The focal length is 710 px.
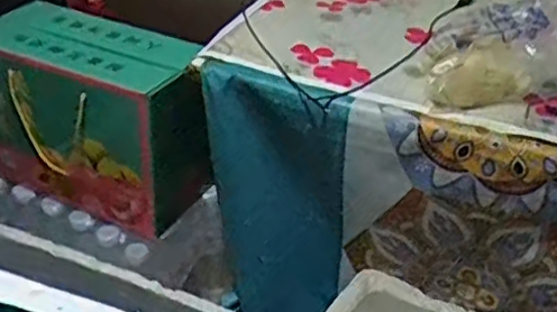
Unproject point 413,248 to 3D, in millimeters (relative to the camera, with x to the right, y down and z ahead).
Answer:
(161, 110, 836)

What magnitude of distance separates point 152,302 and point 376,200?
13.40 inches

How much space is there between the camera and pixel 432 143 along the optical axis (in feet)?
2.40

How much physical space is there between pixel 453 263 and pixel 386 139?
191mm

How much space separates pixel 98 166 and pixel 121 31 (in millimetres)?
197

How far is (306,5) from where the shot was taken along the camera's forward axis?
0.96m

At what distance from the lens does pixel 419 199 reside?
78.1 cm

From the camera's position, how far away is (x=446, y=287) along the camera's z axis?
0.85m

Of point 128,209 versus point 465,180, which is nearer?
point 465,180

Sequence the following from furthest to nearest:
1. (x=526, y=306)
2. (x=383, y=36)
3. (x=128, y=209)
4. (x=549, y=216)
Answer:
(x=128, y=209), (x=383, y=36), (x=526, y=306), (x=549, y=216)

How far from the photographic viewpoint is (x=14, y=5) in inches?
43.46

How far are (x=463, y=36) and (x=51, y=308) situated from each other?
1.624ft

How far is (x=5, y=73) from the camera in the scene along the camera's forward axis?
98.1 centimetres

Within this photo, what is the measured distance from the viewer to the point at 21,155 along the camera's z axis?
106.6 centimetres

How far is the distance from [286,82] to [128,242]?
382mm

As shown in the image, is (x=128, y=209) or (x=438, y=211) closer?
(x=438, y=211)

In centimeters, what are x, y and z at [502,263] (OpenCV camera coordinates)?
(25.3, 12.1, 79.0)

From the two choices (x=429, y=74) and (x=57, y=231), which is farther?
(x=57, y=231)

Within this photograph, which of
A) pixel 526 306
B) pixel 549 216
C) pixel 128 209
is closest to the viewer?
pixel 549 216

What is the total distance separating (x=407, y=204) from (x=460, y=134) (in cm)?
11.8

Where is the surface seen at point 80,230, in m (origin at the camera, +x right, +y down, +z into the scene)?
(-0.290, 0.109, 1.051)

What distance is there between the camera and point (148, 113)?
907mm

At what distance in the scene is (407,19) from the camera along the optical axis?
3.094 ft
